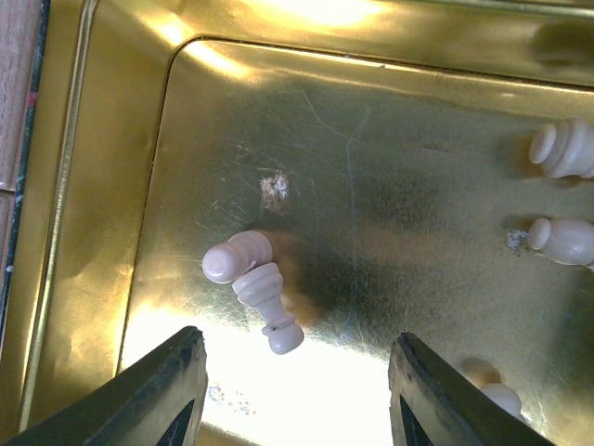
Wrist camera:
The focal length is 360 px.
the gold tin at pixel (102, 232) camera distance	11.9 cm
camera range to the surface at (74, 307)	11.5 cm
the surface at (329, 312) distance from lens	12.3 cm
